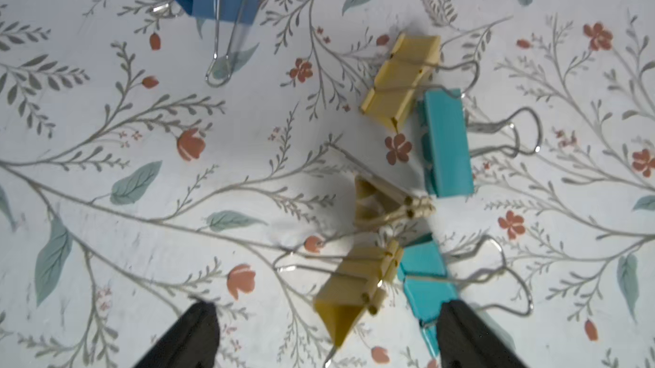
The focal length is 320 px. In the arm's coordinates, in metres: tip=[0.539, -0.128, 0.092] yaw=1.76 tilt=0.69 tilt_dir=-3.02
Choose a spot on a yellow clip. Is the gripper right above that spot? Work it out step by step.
Yellow clip: at (388, 102)
Going straight down, the gripper lands at: (318, 289)
Error right in the image ≈ 0.039 m
Error up in the image ≈ 0.082 m
Image right, in the arm's axes = (cos(yaw), sin(yaw)) = (cos(1.76), sin(1.76)) = (-0.188, 0.982)
Image up, in the arm's axes = (-sin(yaw), cos(yaw)) = (-0.982, -0.188)
Move = error right · image right + error up · image up = 0.039 · (-0.188, 0.982) + 0.082 · (-0.982, -0.188) = (-0.088, 0.023) m
Target = tip + move = (0.539, -0.128) + (-0.088, 0.023) = (0.451, -0.105) m
Length of the move = √((-0.088)² + 0.023²) = 0.091 m
Lined up (within 0.02 m)? 0.091 ≥ 0.02, so no
